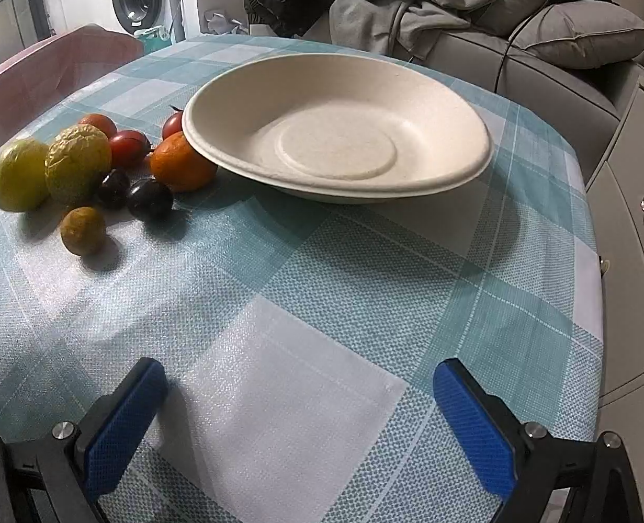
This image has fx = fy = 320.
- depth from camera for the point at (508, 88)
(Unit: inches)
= 25.0
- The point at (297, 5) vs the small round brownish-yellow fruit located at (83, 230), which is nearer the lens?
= small round brownish-yellow fruit located at (83, 230)
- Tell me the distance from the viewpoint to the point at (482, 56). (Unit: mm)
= 621
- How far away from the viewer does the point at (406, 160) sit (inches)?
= 7.9
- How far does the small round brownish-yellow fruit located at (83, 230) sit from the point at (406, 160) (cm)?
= 19.5
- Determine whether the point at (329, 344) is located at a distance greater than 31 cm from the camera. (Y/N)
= N.
